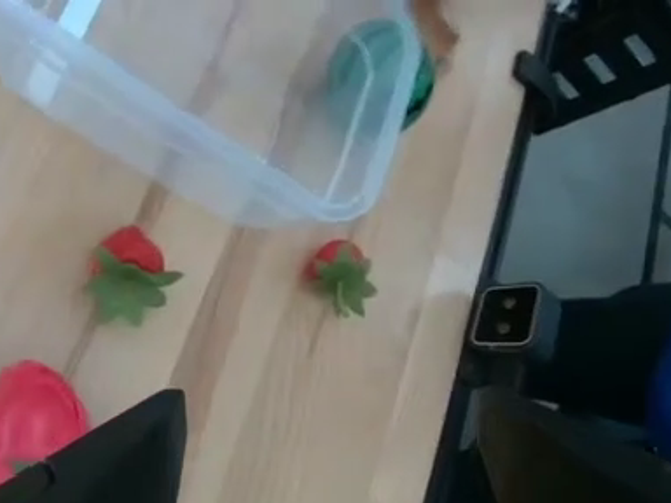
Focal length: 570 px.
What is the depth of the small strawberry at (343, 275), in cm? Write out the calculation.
Actual size: about 3.6 cm
Opposite edges: (319, 249), (364, 298)
Size in the image = sqrt((364 - 319)^2 + (298 - 249)^2) = 67 px
Distance from the camera = focal length * actual size / size in the image = 570 * 3.6 / 67 = 30.6 cm
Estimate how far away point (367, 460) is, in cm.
33.4
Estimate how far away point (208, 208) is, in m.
0.291
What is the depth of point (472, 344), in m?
0.376
